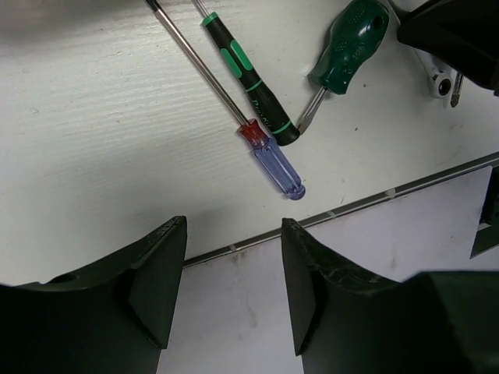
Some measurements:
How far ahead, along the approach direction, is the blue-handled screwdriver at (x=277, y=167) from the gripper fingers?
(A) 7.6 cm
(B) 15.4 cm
A
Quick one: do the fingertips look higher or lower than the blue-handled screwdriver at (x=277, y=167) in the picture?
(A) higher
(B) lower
B
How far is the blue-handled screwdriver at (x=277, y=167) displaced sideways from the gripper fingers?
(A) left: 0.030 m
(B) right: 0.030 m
B
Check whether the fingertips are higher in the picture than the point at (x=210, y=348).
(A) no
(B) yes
B
